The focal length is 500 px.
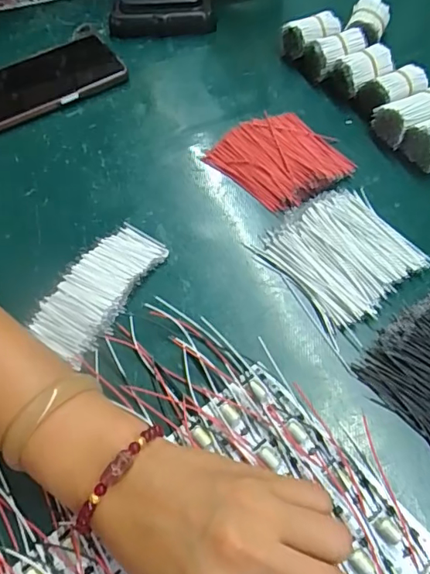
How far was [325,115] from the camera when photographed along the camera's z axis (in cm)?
45.0

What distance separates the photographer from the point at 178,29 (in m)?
0.504

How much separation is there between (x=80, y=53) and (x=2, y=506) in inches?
20.66

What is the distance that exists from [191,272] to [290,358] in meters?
0.096

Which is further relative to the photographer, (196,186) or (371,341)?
(196,186)

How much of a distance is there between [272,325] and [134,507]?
0.504 ft

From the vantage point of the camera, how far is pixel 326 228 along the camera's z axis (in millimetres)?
365

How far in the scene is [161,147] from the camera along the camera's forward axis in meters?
0.432

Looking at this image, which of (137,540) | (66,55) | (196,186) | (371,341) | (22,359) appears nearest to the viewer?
(137,540)

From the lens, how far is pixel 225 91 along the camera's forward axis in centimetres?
46.6

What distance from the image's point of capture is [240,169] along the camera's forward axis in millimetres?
410

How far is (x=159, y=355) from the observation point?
1.095 feet

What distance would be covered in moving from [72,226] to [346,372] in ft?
0.755

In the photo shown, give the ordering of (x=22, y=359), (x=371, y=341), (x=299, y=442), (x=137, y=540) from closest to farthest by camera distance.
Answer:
(x=137, y=540), (x=22, y=359), (x=299, y=442), (x=371, y=341)

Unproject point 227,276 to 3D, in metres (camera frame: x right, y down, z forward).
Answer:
(0.009, -0.008, 0.364)

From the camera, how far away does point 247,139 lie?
1.363ft

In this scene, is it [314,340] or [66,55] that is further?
[66,55]

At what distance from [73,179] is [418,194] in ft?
0.921

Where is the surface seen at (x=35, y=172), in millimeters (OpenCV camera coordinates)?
(-149, -96, 418)

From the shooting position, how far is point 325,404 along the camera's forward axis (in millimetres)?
312

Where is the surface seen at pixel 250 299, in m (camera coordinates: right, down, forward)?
(0.025, 0.009, 0.354)

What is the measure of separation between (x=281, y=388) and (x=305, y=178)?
16.9 centimetres

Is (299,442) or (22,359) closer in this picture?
(22,359)
